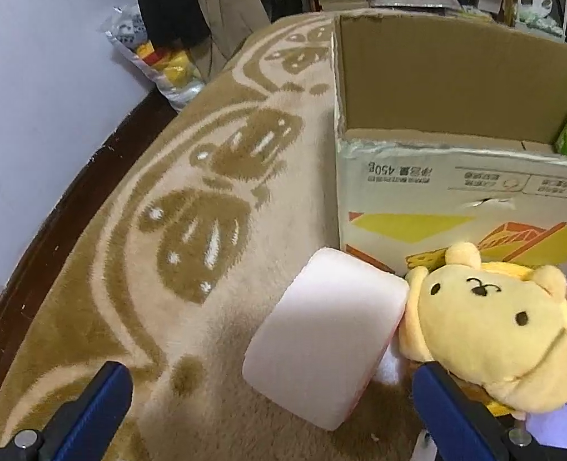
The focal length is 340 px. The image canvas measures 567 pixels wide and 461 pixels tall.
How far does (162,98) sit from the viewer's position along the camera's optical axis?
4.059ft

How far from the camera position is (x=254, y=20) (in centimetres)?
99.6

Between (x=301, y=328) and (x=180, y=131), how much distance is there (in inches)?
11.51

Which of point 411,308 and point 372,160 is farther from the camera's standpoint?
point 411,308

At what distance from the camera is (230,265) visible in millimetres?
229

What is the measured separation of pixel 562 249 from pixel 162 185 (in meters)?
0.32

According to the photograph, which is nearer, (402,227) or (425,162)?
(425,162)

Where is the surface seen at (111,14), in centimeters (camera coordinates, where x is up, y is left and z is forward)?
(74.5, 56.0, 87.9)

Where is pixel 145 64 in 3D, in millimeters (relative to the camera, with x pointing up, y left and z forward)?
(556, 440, 967)

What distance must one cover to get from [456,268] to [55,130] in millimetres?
1100

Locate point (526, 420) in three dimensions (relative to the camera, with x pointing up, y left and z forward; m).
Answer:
(-0.083, -0.114, 0.110)

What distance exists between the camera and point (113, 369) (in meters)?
0.09

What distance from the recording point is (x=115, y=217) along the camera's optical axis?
0.971ft

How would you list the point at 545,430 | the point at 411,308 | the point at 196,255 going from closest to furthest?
1. the point at 545,430
2. the point at 411,308
3. the point at 196,255

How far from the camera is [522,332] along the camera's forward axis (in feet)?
0.37

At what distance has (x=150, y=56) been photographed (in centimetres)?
94.8

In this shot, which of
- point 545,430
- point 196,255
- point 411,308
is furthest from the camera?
point 196,255

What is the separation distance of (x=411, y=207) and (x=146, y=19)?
107.1 cm

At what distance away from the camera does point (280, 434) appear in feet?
0.52

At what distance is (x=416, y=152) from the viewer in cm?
11.8

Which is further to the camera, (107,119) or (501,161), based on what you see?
(107,119)

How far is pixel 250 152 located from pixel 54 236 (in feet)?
2.97

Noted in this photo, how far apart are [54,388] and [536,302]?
308 mm
